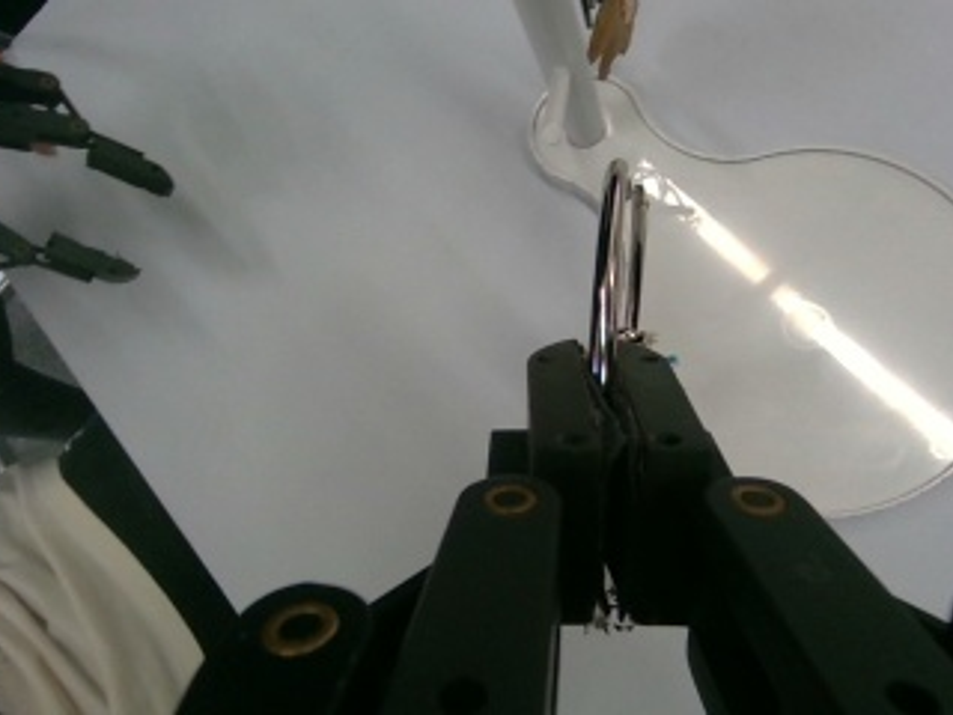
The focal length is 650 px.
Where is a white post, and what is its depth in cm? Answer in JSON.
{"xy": [546, 31], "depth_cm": 23.3}
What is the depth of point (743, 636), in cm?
6.5
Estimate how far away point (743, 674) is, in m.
0.065
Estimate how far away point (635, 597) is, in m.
0.084
